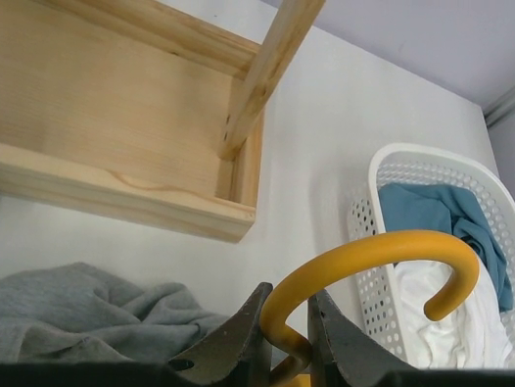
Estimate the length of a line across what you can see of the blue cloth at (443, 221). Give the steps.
Actual size ~ 17.9 cm
Edges: (390, 184), (507, 266)
Size in the image = sqrt((507 - 390)**2 + (266 - 184)**2) = 143 px
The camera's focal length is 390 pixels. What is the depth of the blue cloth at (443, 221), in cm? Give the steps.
Depth = focal length * actual size / size in the image = 390 * 17.9 / 143 = 48.8 cm
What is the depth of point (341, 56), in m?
0.60
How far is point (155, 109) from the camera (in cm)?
40.5
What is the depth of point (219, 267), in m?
0.37
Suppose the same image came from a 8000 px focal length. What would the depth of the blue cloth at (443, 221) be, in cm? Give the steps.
Depth = focal length * actual size / size in the image = 8000 * 17.9 / 143 = 1001.4 cm
